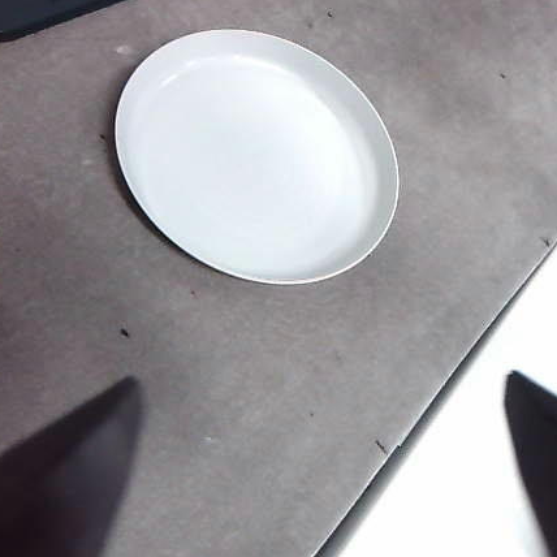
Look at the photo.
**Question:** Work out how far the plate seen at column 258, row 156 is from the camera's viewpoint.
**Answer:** 39.2 centimeters

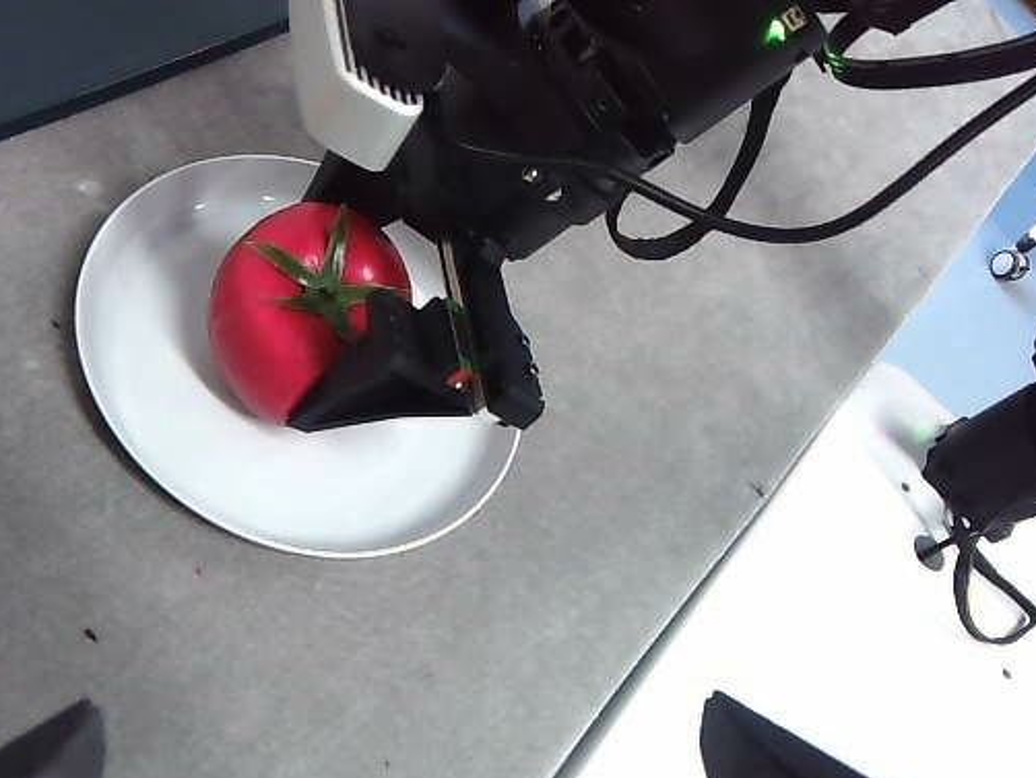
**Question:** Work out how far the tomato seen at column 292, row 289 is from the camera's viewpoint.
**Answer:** 33.6 centimeters

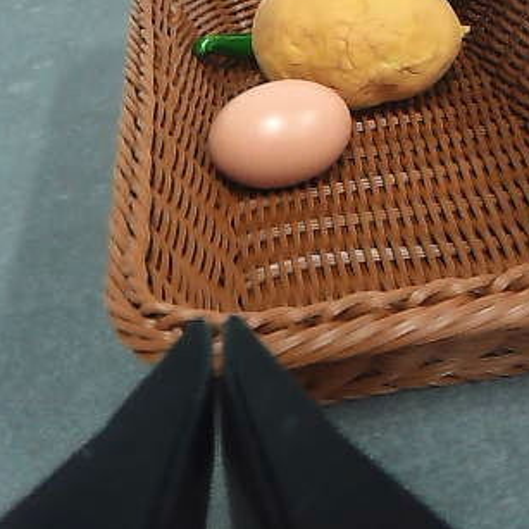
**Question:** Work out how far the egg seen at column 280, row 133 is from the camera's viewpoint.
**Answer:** 30.8 centimeters

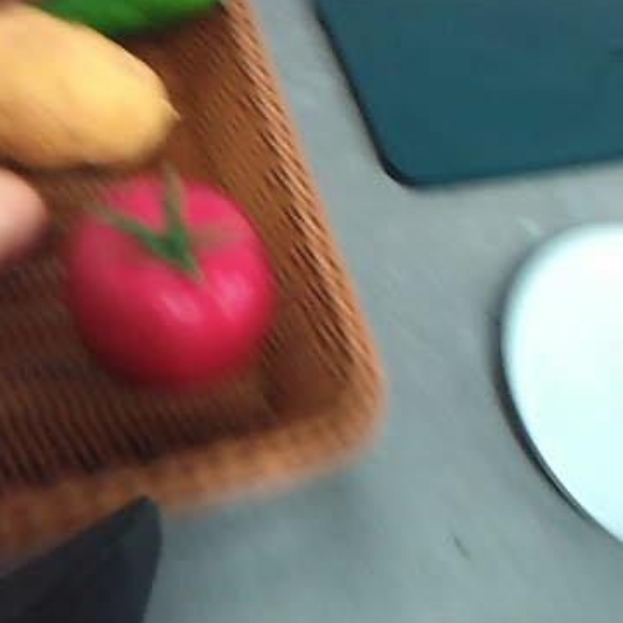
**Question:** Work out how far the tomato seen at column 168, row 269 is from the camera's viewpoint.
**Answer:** 28.5 centimeters

